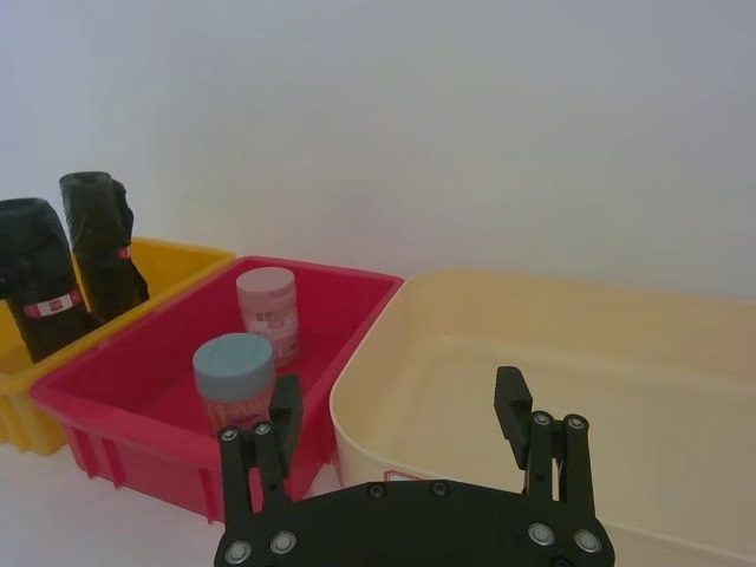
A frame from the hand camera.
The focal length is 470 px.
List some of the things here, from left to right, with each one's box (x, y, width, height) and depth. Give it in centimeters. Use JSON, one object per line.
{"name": "yellow plastic bin", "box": [0, 239, 235, 216], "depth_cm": 51.4}
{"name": "black plastic wrapped package", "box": [0, 198, 98, 165], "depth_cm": 32.5}
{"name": "red plastic bin", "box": [32, 256, 370, 265], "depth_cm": 35.3}
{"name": "black plastic wrapped package", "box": [59, 171, 90, 150], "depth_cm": 40.0}
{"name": "jar with blue lid", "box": [193, 333, 82, 102], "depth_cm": 27.5}
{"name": "jar with pink lid", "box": [236, 267, 63, 100], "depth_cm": 38.4}
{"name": "beige plastic bin", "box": [331, 271, 425, 296], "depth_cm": 40.0}

